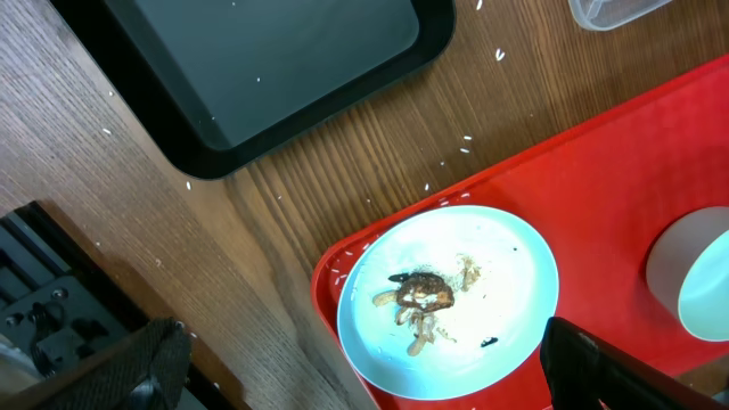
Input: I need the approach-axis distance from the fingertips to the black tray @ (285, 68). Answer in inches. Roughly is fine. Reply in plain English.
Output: For the fingertips to be even with the black tray @ (285, 68), the arm must advance 7 inches.
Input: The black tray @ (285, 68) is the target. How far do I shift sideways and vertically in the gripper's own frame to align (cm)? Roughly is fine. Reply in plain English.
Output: Aligning the claw with the black tray @ (285, 68) in gripper coordinates takes 5 centimeters to the left and 5 centimeters up.
